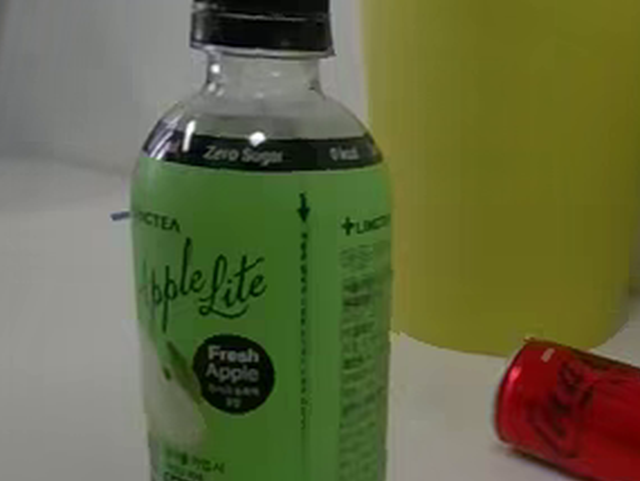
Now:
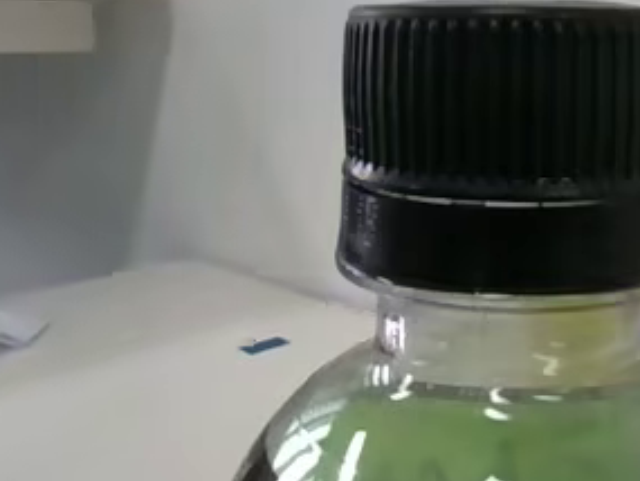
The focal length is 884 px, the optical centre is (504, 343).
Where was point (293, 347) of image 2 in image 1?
hidden
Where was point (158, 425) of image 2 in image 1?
[50, 260]
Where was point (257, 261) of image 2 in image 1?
[108, 156]
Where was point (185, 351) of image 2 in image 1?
[57, 217]
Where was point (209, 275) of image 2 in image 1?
[61, 168]
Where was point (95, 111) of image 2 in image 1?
out of view
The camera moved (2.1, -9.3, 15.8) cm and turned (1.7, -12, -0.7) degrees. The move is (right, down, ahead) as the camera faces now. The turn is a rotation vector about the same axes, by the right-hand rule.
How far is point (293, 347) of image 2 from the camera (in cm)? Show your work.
In image 1: hidden, so can't triangulate
Estimated depth ≈ 66.1 cm
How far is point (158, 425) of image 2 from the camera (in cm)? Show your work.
In image 1: (50, 260)
Lens distortion: small
With the camera's turn undone = (50, 260) rotated by (-1.7, 12, 0.7) degrees = (266, 288)
Disparity in y = 288 - 425 = -137 px
Pixels from centre = 288 - 343 = -55 px
Depth = (focal length * move down - pixels from centre * move ahead) / disparity = (884 * (-9.3) - (-55) * 15.8) / (-137) = (-8221.2 - (-869)) / (-137) = -7352.2 / (-137) = 53.7 cm
